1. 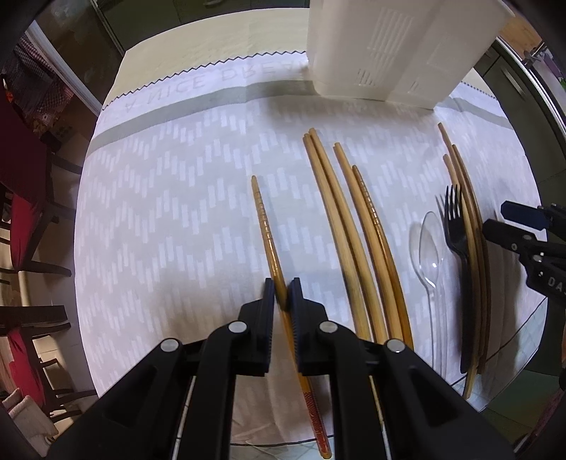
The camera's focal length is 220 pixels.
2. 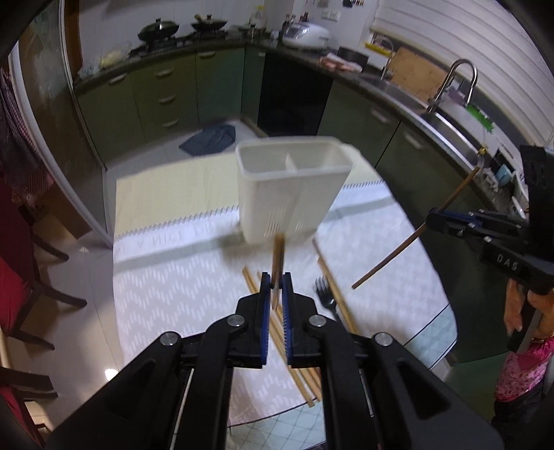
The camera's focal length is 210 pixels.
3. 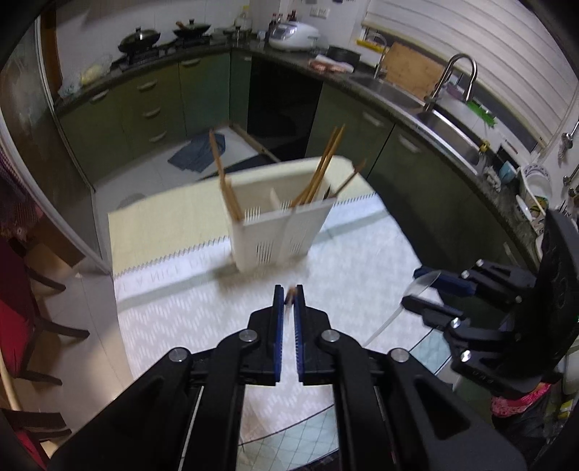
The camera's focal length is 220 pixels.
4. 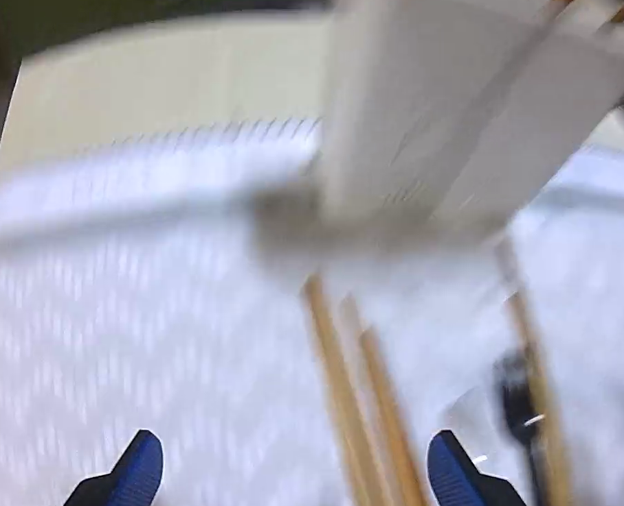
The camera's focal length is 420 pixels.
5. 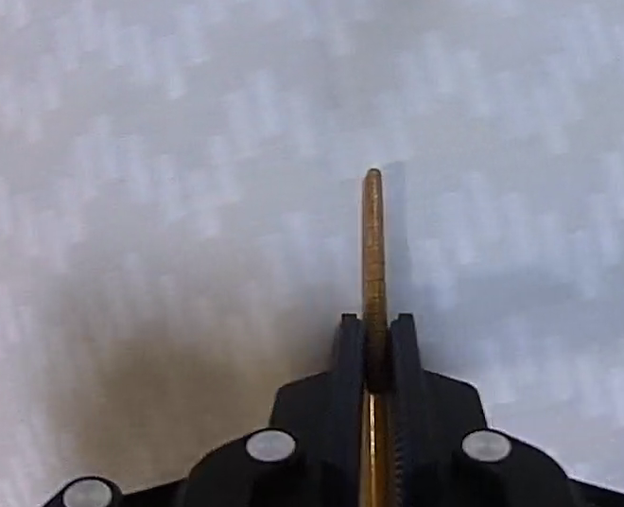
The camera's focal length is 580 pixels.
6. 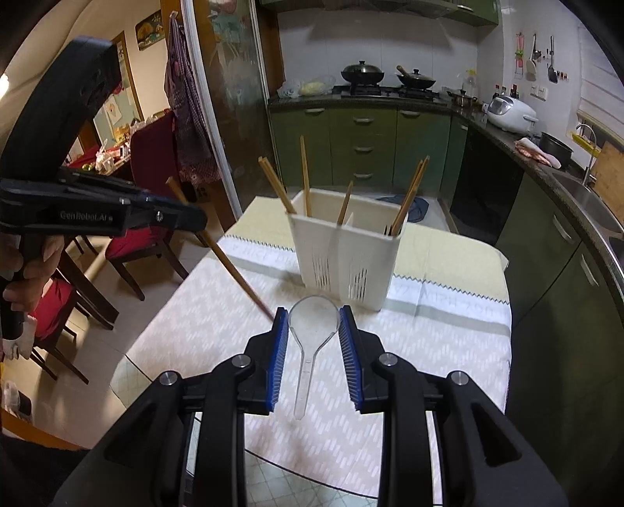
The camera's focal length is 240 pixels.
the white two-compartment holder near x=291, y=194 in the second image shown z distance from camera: 10.2 inches
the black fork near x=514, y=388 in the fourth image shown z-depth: 8.3 inches
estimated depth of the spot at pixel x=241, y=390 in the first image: 4.6 inches
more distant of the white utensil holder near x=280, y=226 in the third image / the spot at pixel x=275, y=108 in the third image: the spot at pixel x=275, y=108 in the third image
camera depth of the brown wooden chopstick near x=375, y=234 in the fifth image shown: 5.1 inches
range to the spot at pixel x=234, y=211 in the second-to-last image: 5.3 inches
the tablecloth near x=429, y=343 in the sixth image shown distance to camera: 12.0 inches
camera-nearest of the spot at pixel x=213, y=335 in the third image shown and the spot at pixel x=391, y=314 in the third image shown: the spot at pixel x=213, y=335 in the third image shown
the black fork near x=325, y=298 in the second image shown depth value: 12.4 inches
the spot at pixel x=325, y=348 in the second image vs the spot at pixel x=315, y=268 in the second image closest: the spot at pixel x=325, y=348 in the second image
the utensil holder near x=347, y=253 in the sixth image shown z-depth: 11.4 inches
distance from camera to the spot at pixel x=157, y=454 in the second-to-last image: 5.4 inches
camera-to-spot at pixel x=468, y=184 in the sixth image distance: 46.0 inches
